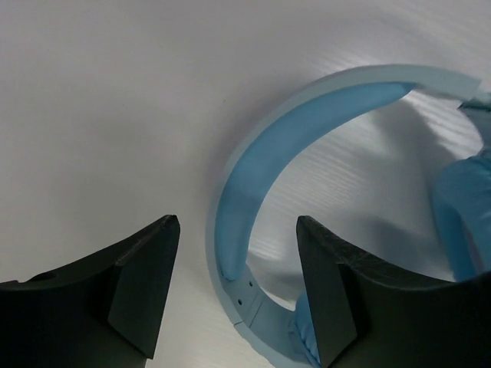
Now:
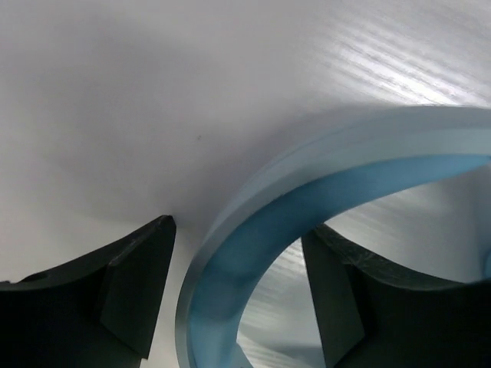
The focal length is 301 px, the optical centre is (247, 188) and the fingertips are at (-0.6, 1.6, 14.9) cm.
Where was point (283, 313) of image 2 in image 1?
[279, 244]
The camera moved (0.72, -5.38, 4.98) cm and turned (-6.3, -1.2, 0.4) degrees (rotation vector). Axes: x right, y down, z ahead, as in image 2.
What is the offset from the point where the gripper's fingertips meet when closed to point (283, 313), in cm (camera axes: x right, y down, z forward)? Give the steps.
In image 1: (279, 244)
Lens distortion: small
With the camera's turn undone = (279, 244) rotated by (6.3, 1.2, -0.4) degrees = (285, 210)
Disparity in y = 210 - 313 = -103 px
Pixels from centre = 210 - 188 = 22 px
Depth = (focal length × move down - pixels from centre × move ahead) / disparity = (301 × (-5.38) - 22 × 4.98) / (-103) = (-1619.38 - 109.56) / (-103) = -1728.94 / (-103) = 16.8 cm
Right of the camera = (x - centre x) × depth / focal length = (283 - 247) × 16.8 / 301 = 2.0 cm
Down from the camera = (y - centre y) × depth / focal length = (313 - 188) × 16.8 / 301 = 7.0 cm
Offset = (right, down, depth) - fingertips = (2.0, 7.0, 16.8) - (-0.6, 1.6, 14.9) = (2.6, 5.4, 1.9) cm
Would closing now pinch that exact spot? no
